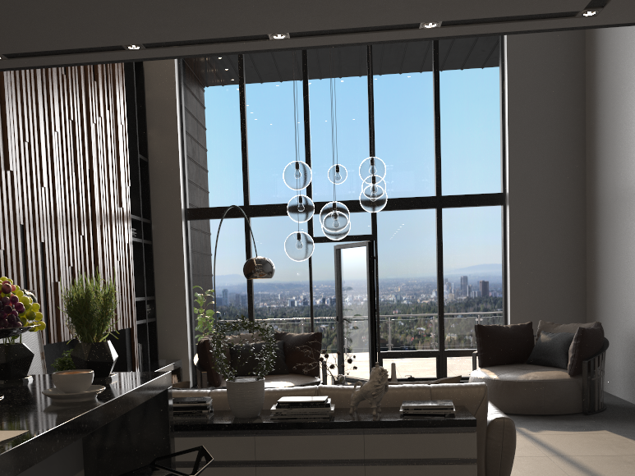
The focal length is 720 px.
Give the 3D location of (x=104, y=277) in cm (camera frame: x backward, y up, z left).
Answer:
(-724, -40, 217)

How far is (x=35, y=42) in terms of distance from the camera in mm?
3610

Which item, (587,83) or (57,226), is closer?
(57,226)

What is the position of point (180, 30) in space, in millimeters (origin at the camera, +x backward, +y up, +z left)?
(-3571, 978, 657)

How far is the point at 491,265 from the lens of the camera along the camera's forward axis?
9.78 m

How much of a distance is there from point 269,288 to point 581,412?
171 inches

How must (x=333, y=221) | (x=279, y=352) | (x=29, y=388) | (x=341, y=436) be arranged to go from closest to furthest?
1. (x=29, y=388)
2. (x=341, y=436)
3. (x=333, y=221)
4. (x=279, y=352)

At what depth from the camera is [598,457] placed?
18.0ft

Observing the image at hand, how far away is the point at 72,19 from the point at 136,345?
5396 mm

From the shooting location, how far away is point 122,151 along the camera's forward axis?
817 centimetres

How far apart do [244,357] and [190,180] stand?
3144 millimetres

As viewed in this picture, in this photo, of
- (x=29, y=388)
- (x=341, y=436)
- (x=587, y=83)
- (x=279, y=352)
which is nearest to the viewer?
(x=29, y=388)

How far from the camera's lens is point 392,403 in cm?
407

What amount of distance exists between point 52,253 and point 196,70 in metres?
4.77

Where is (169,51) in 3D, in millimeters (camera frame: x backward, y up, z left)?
(-3853, 955, 767)

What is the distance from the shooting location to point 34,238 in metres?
5.70

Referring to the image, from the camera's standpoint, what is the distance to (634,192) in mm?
7925

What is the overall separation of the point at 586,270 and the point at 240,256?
178 inches

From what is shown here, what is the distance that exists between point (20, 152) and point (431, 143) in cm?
580

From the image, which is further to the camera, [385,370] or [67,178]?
[67,178]

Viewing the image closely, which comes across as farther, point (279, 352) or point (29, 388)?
point (279, 352)

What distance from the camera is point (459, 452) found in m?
3.63

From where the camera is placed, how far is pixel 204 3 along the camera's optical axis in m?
3.26
